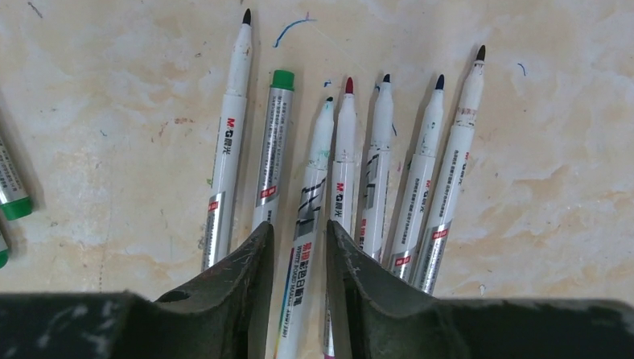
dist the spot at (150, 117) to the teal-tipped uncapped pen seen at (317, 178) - 78 mm.
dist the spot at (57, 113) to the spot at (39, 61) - 22 mm.
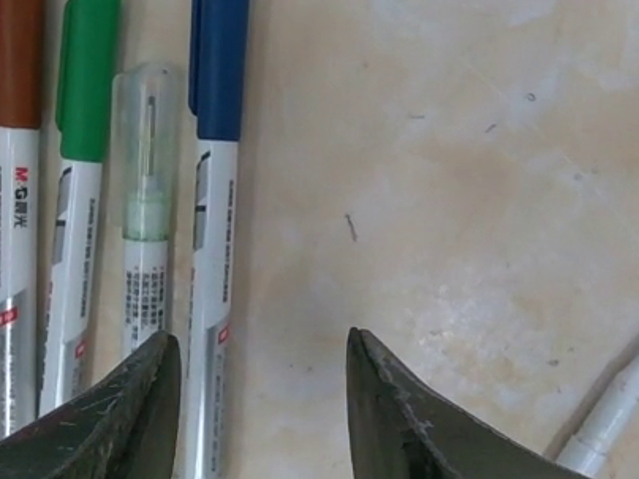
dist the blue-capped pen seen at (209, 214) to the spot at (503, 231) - 77 mm.
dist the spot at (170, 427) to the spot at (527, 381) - 106 mm.
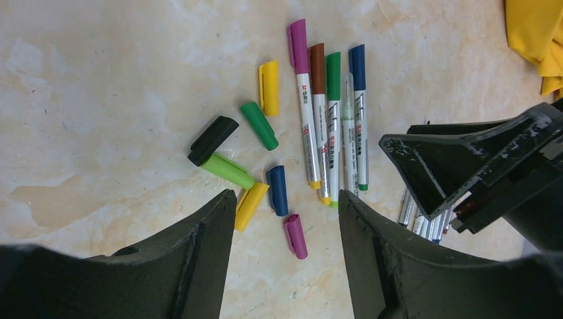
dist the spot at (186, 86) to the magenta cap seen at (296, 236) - 150 mm.
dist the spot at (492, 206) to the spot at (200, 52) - 217 mm.
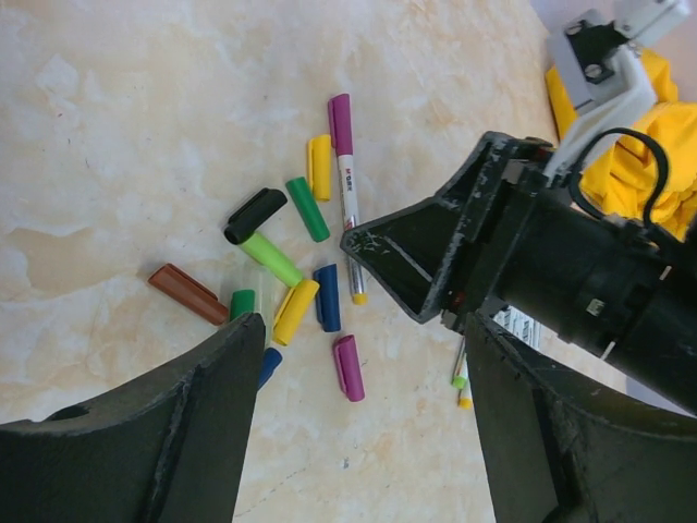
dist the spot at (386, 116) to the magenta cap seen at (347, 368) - 191 mm.
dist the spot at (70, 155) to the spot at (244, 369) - 146 mm.
